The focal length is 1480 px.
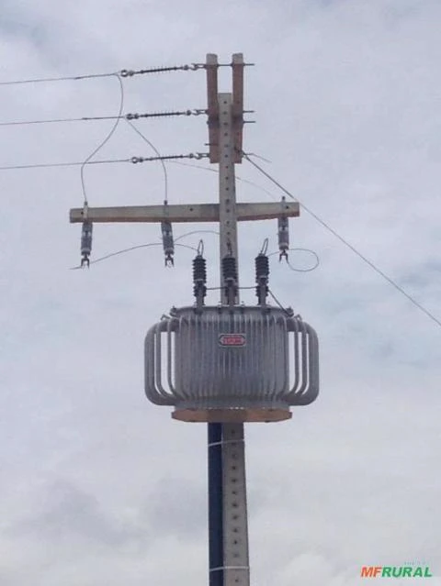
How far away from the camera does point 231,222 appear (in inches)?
914

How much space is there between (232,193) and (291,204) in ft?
3.12

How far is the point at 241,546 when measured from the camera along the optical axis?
21.4 m

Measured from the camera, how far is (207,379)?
69.8ft

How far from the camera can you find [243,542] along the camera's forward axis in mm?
21391

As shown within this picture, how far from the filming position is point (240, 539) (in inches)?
842

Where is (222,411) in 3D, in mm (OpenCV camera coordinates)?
(33, 1715, 21438)

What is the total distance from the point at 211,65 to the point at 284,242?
3073mm

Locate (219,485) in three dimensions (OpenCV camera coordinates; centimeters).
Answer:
(-2, 284, 2177)

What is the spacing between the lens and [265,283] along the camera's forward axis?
22062 mm

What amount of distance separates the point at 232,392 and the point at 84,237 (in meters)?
3.96

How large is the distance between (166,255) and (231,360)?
285cm

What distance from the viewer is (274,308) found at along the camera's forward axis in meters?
21.8

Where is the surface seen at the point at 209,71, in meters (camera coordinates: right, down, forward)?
(-0.18, -3.56, 23.78)

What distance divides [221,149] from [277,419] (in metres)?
4.65

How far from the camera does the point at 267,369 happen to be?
21.4 meters

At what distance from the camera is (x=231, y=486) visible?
21.7 m

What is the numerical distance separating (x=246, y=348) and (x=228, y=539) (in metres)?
2.77
